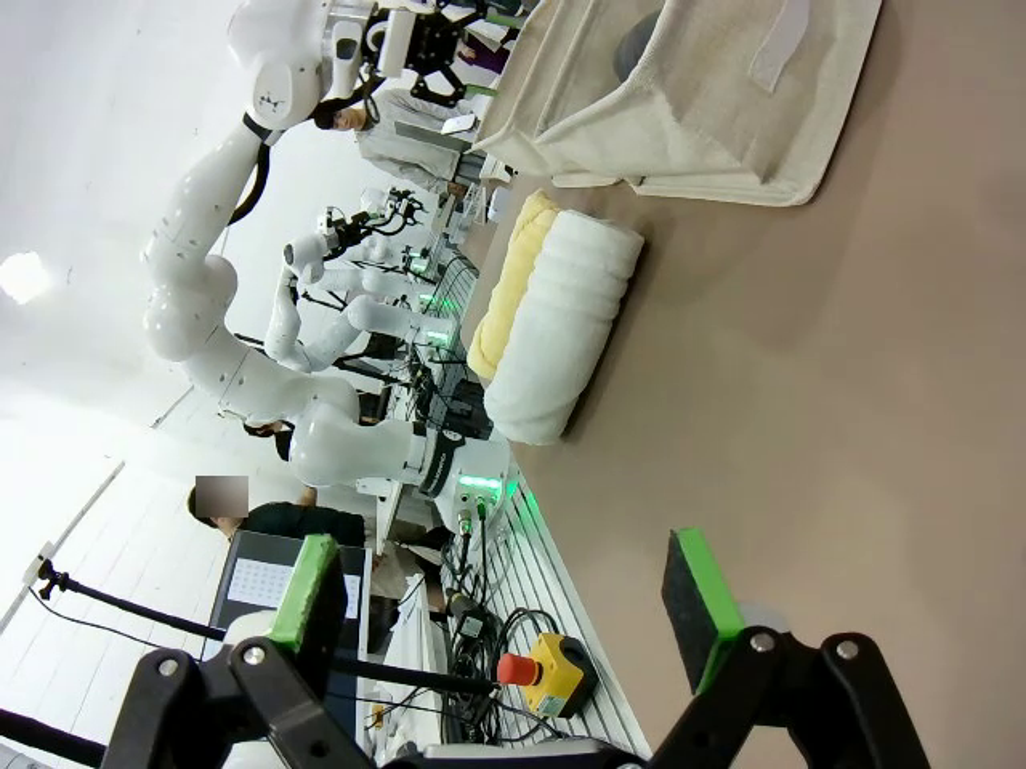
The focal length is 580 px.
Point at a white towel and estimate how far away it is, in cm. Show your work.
Position in the image: (585, 263)
Edges: (517, 441), (602, 222)
Apparent size = sqrt((602 - 517)^2 + (441 - 222)^2) = 235 px
Actual size: about 20.7 cm
Depth = focal length * actual size / apparent size = 580 * 20.7 / 235 = 51.1 cm
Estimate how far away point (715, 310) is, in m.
0.375
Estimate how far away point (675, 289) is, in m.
0.434
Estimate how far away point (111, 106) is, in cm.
356.6
